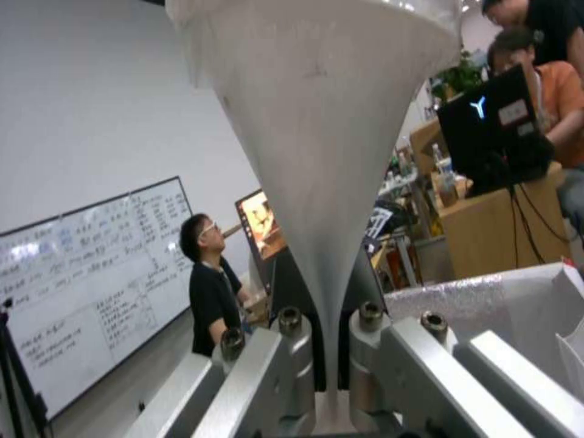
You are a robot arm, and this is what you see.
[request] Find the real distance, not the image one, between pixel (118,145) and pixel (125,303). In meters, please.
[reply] 1.06 m.
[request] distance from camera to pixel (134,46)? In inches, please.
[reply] 117 in.
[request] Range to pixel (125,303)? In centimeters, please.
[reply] 230 cm.
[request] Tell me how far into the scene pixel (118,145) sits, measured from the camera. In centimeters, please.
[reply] 261 cm.
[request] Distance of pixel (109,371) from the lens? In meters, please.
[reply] 2.11 m.
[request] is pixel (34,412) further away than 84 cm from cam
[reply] Yes.
